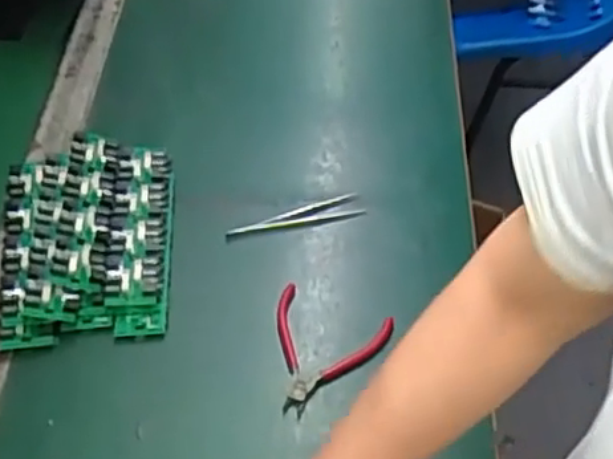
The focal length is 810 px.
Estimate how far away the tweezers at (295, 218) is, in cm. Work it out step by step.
Edges: (225, 233), (357, 197)
Physical span parallel to the image plane ≈ 13.0 cm
Span in pixels = √((357 − 225)² + (233 − 197)²) = 137 px
Depth = focal length × physical span ÷ span in pixels = 810 × 13.0 ÷ 137 = 76.9 cm
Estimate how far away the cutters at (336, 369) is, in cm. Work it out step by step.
Edges: (286, 284), (286, 412)
Physical span parallel to the image plane ≈ 10.6 cm
Span in pixels = 412 − 284 = 128 px
Depth = focal length × physical span ÷ span in pixels = 810 × 10.6 ÷ 128 = 67.1 cm
